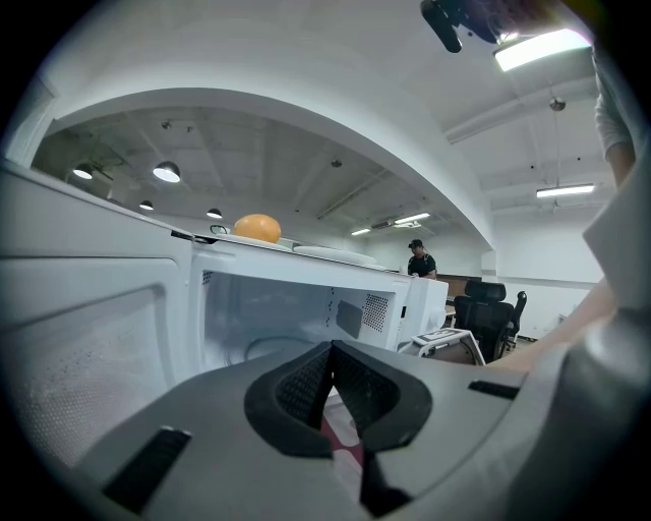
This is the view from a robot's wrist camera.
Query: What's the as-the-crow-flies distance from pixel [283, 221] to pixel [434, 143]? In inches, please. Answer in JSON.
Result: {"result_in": 171.2}
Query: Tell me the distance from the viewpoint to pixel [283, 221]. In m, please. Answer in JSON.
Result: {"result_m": 4.765}
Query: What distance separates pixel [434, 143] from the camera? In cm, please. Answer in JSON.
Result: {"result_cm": 163.3}
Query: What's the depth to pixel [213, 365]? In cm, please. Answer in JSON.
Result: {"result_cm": 18.5}
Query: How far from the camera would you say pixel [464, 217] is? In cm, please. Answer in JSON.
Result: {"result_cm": 194.2}
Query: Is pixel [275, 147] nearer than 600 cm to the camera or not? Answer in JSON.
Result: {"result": true}
